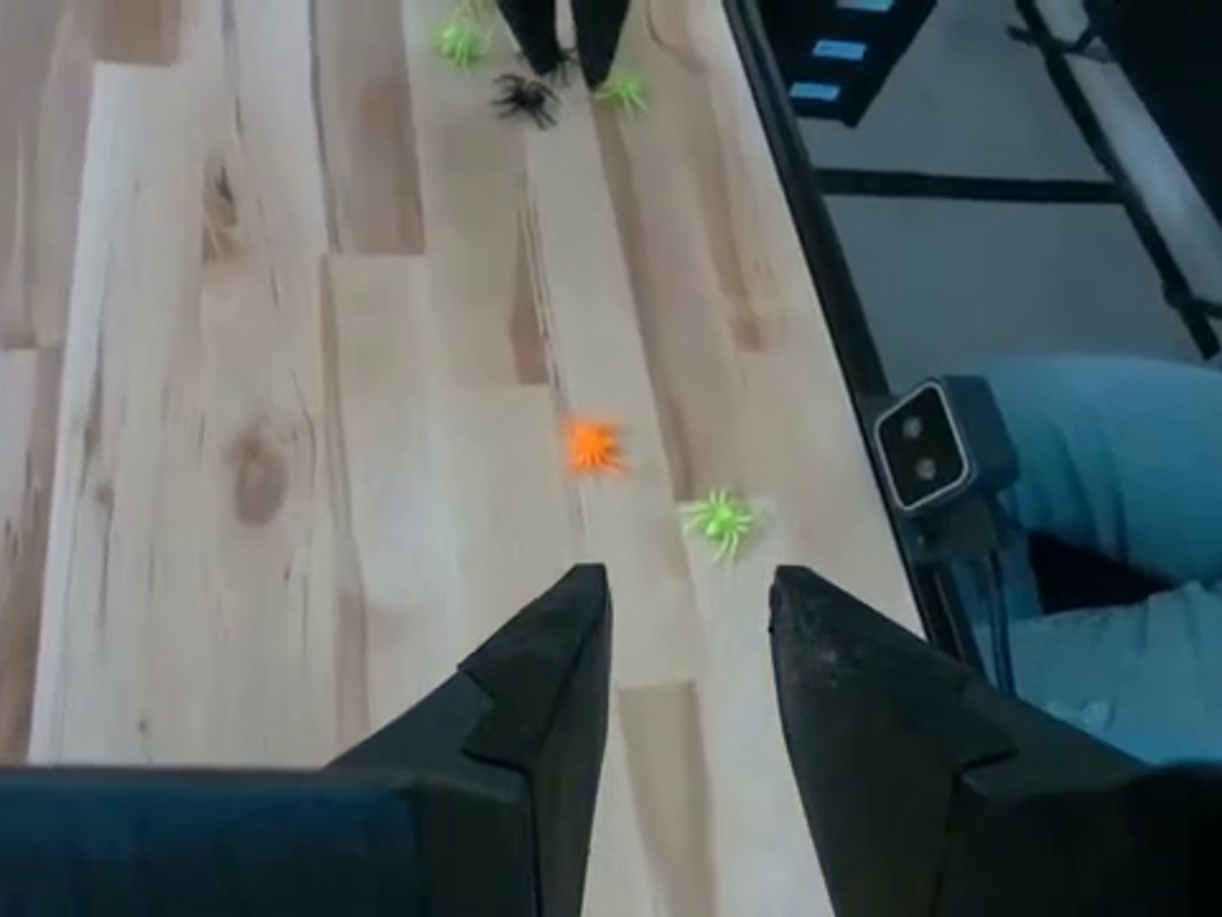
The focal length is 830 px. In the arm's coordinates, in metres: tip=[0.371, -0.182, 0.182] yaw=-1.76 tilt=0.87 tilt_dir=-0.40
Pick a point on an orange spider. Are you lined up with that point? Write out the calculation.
Orange spider: pixel (589, 452)
Spot straight below the gripper: (519, 790)
Error right in the image ≈ 0.020 m
Error up in the image ≈ 0.127 m
Image right, in the arm's axes = (cos(yaw), sin(yaw)) = (cos(-1.76), sin(-1.76)) = (-0.188, -0.982)
Image up, in the arm's axes = (-sin(yaw), cos(yaw)) = (0.982, -0.188)
Move = error right × image right + error up × image up = 0.020 × (-0.188, -0.982) + 0.127 × (0.982, -0.188) = (0.121, -0.044) m
Goal = tip + move = (0.371, -0.182) + (0.121, -0.044) = (0.492, -0.226) m
Length of the move = √(0.121² + (-0.044)²) = 0.129 m
Lined up (within 0.02 m)? 0.129 ≥ 0.02, so no
